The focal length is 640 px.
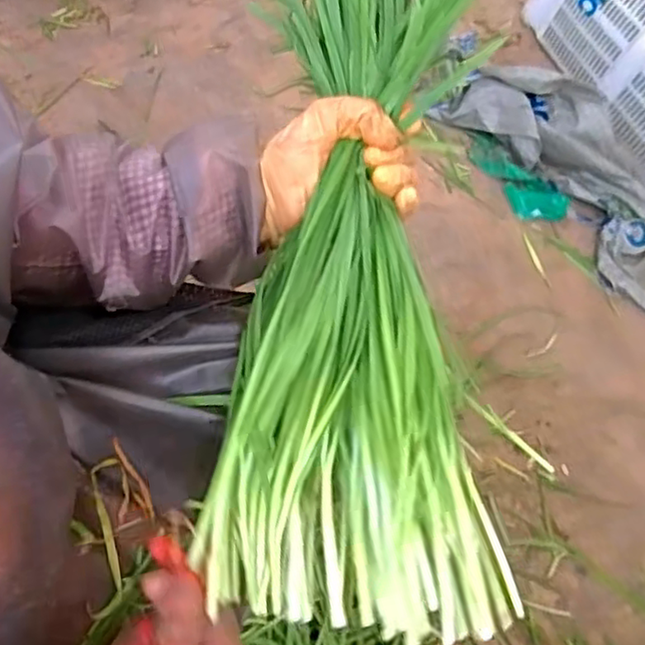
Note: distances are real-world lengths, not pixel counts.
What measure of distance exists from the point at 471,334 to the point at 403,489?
80.9cm

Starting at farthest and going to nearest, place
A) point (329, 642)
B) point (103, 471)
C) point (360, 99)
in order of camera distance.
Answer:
1. point (329, 642)
2. point (103, 471)
3. point (360, 99)

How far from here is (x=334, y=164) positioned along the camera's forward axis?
0.411m

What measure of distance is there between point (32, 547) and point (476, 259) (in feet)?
3.281

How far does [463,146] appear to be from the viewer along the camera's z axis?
1.291m

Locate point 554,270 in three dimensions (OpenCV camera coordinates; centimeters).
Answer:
(39.2, -10.8, 123.8)

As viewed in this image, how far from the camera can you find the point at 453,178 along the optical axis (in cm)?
123.6

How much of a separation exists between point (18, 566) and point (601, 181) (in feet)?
4.018

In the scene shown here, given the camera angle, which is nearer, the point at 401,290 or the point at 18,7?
the point at 401,290

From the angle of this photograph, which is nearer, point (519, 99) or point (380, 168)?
point (380, 168)

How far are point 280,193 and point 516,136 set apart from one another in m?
0.938

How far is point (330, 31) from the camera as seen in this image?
16.78 inches

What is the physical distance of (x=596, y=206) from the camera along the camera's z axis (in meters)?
1.291

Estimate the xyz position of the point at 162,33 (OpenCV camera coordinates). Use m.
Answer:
(-0.342, -0.623, 1.249)

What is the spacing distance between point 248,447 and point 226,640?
0.295 feet

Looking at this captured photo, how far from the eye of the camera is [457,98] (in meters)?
1.246

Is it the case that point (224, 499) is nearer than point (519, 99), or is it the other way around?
point (224, 499)

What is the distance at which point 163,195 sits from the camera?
39.2 cm

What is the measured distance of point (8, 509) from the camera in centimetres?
30.2

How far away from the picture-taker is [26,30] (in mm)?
1155

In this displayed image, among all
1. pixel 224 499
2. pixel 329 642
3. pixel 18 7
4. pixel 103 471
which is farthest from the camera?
pixel 18 7

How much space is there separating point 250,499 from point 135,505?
14.4 cm

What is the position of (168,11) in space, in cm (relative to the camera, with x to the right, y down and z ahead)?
(-33.4, -68.1, 126.3)
